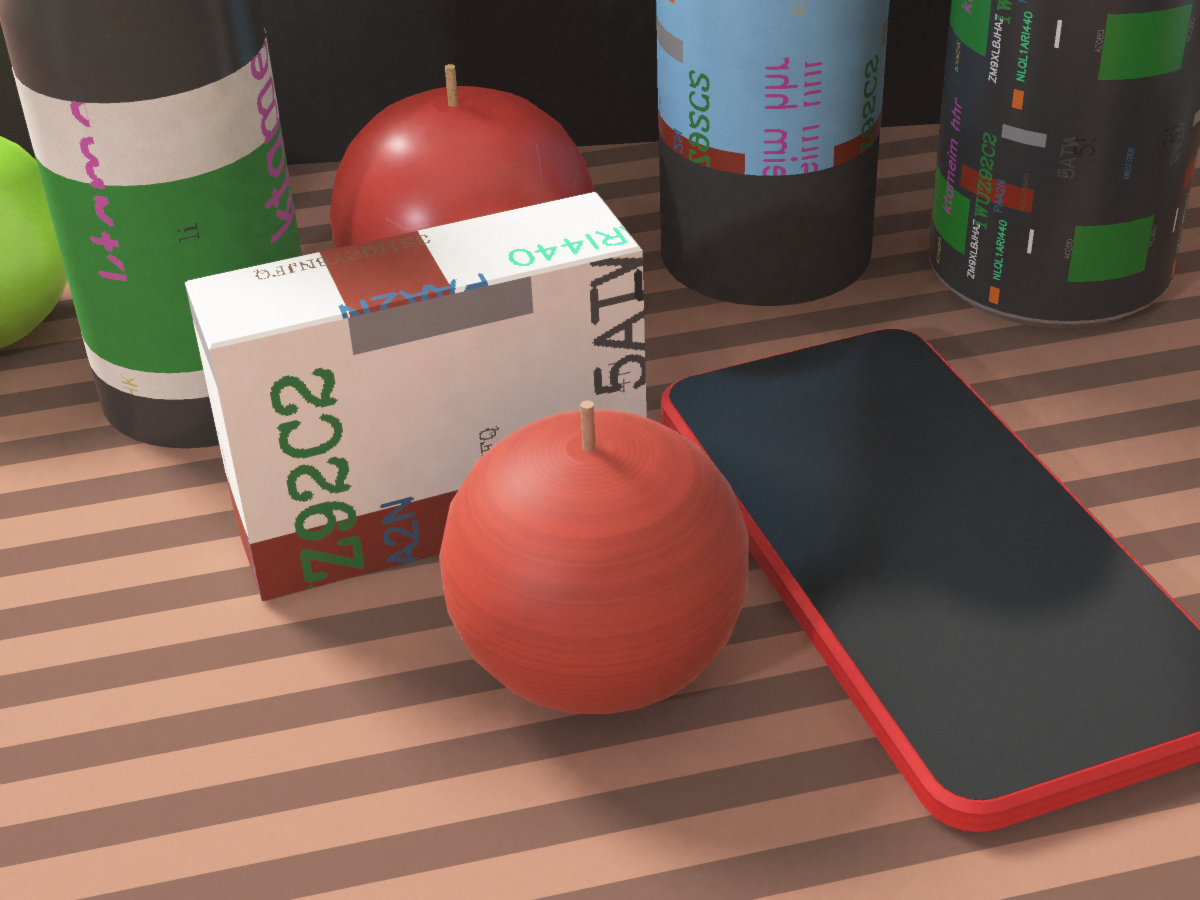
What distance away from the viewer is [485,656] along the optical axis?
0.331 m

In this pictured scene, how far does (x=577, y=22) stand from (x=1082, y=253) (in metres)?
0.174

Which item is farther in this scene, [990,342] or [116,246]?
[990,342]

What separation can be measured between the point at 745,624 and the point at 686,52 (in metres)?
0.153

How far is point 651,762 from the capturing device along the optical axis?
340 mm

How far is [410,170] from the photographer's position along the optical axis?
420 millimetres

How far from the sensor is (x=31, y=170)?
1.467 feet

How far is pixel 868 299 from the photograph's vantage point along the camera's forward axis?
471mm

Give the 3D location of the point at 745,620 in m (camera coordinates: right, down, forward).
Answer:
(0.031, 0.037, 0.372)

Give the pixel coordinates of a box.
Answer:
(407,375)

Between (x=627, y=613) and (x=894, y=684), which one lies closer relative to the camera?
(x=627, y=613)

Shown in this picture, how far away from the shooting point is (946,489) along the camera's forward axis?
39.2cm

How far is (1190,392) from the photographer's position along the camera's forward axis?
432 millimetres

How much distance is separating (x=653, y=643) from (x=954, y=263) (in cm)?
18.4

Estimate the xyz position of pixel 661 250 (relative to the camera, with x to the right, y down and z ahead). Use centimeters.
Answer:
(1.8, -5.7, 49.2)

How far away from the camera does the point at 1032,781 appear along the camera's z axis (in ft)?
1.057

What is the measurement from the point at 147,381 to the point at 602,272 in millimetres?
124

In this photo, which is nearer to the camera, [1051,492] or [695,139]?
[1051,492]
